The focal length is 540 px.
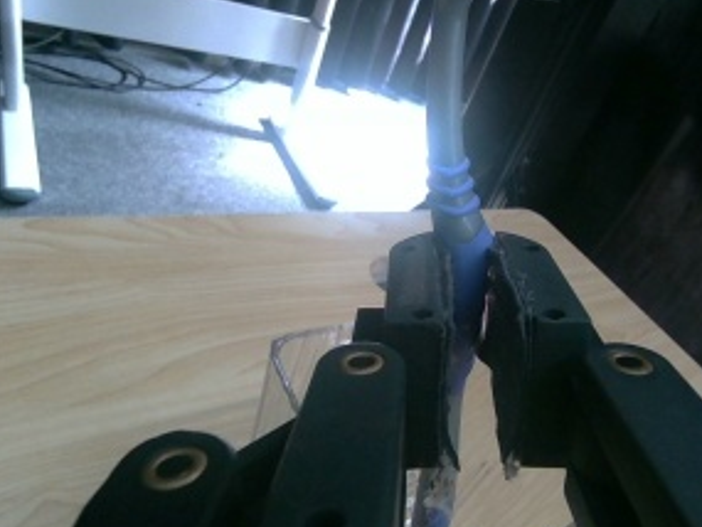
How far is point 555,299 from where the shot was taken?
80 mm

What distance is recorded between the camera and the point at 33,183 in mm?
1219

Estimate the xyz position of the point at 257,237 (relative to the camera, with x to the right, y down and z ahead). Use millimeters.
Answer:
(-66, -19, 400)

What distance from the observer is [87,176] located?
4.422 ft

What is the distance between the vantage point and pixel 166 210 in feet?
4.393

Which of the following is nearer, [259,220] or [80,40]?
[259,220]

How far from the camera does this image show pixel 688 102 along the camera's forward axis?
1.181 m

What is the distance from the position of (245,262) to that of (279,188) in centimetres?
122.8

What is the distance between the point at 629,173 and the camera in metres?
1.328

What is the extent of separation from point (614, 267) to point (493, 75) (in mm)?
653

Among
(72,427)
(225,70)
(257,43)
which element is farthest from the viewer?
(225,70)

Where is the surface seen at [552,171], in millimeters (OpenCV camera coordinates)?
(601, -274, 1529)

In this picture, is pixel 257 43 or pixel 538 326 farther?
pixel 257 43

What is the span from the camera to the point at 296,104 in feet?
5.826

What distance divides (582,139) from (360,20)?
45.37 inches

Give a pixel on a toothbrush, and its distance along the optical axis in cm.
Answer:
[447,116], 8.9 cm

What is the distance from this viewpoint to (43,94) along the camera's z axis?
1.554 metres

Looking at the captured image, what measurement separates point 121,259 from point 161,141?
4.337ft
